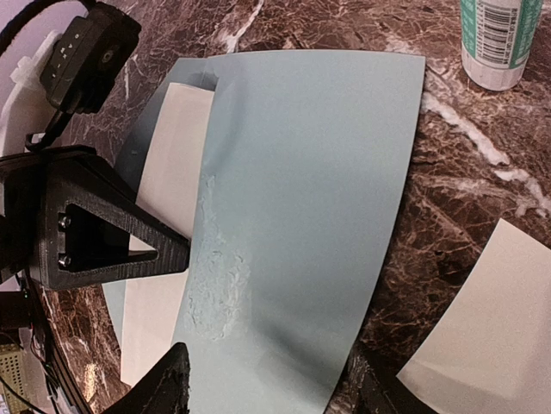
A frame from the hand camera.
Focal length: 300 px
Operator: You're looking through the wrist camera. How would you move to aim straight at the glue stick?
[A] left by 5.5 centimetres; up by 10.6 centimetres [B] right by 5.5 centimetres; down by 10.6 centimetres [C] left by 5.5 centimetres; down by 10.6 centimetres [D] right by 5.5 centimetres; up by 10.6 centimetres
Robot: [D]
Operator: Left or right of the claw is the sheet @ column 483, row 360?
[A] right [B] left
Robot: [A]
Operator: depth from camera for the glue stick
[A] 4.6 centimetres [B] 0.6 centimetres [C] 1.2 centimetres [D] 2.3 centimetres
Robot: [A]
